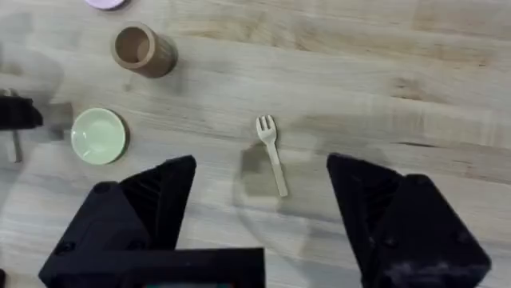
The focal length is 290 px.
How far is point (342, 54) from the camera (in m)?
0.393
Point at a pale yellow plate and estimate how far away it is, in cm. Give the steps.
Location: (98, 131)
Edge pixels: (98, 108), (98, 164)
Span in the image = 164 - 108 = 56 px
True span ~ 7.9 cm
Depth = focal length * true span / span in the image = 290 * 7.9 / 56 = 40.9 cm
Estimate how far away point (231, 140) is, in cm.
40.6
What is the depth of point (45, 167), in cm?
42.6
